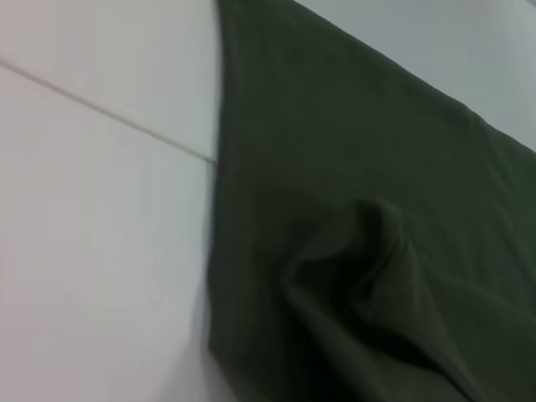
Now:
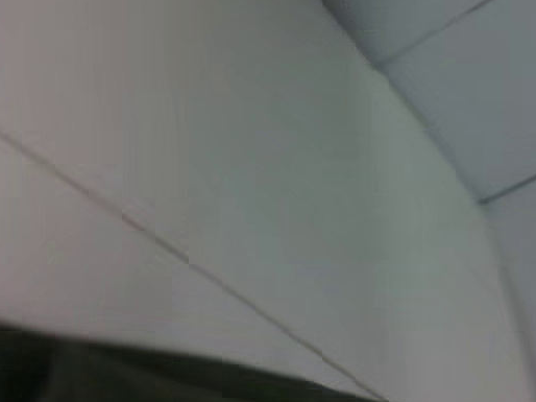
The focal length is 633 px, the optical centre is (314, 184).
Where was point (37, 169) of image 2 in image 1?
[209, 160]
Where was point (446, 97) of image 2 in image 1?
out of view
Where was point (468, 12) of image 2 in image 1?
out of view
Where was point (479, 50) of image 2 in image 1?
out of view
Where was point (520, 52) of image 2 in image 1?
out of view
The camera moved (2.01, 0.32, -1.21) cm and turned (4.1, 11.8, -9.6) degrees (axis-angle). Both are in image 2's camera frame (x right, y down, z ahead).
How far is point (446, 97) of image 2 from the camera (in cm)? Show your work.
Match in image 1: out of view, so can't triangulate
Estimated depth ≈ 101.2 cm
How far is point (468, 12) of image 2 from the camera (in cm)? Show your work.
Match in image 1: out of view, so can't triangulate
Estimated depth ≈ 91.1 cm
